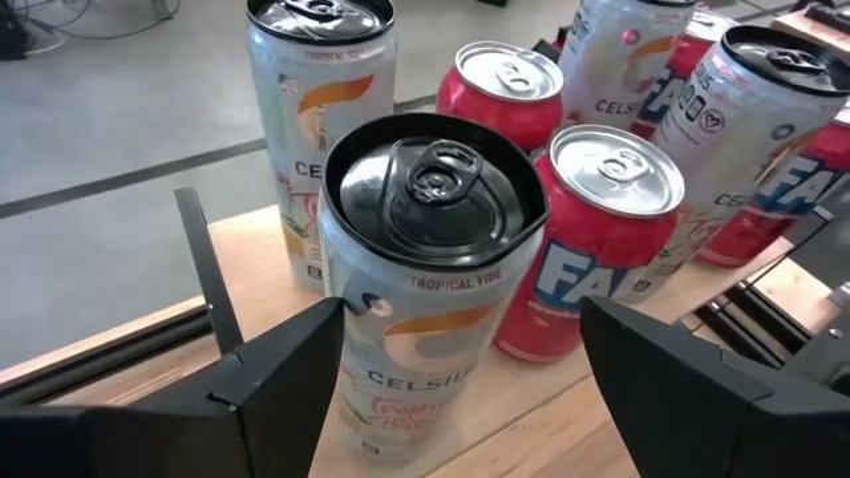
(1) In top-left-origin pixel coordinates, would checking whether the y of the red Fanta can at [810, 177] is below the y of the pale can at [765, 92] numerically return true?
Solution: No.
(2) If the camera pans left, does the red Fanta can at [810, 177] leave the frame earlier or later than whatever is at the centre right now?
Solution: Earlier.
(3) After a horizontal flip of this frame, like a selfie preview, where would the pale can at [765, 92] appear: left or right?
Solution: Left.
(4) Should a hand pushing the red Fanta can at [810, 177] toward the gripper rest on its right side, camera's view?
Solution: Yes.
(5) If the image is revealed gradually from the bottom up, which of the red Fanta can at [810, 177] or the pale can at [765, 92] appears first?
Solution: The red Fanta can.
